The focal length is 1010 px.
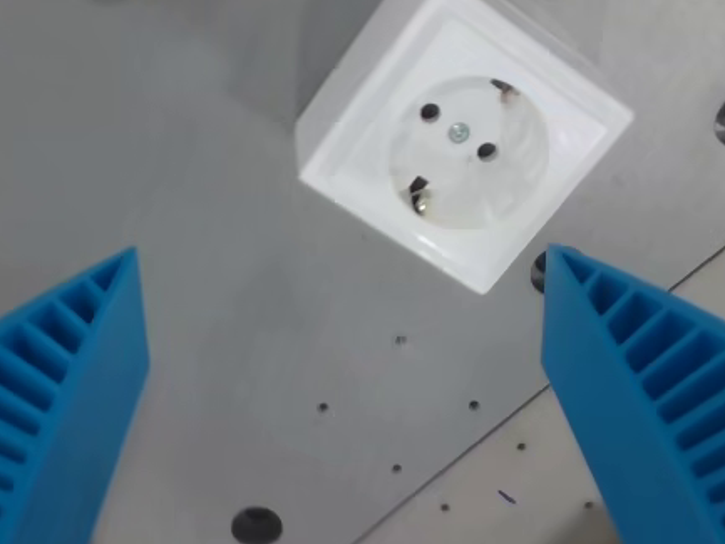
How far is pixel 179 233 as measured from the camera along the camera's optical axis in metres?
0.310

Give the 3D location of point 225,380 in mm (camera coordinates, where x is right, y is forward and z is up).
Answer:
(-45, 334, -36)

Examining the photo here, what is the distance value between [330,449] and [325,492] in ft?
0.061

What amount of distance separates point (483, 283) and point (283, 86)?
0.270 feet

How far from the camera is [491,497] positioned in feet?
1.185

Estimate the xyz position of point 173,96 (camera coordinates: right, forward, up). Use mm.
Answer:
(-55, 291, 51)

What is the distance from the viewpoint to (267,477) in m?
0.352

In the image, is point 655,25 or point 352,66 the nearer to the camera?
point 352,66

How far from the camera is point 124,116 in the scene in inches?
11.54

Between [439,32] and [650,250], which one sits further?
[650,250]

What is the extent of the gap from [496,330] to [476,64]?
0.377ft

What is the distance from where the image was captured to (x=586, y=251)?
32.1 centimetres

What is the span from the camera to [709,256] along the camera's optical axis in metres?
0.324

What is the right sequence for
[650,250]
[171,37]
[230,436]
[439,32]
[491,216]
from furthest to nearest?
[230,436]
[650,250]
[171,37]
[491,216]
[439,32]

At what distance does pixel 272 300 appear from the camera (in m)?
0.322

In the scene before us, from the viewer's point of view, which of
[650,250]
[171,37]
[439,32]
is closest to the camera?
[439,32]

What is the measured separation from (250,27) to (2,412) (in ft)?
0.629

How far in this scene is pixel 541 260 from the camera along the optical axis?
0.320 metres

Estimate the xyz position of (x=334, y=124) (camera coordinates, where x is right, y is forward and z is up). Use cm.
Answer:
(-0.7, 25.1, 3.7)

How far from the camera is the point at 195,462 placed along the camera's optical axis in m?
0.348

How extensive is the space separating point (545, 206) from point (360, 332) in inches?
3.56

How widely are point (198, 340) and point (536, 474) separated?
12.8 centimetres

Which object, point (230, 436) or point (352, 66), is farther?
point (230, 436)
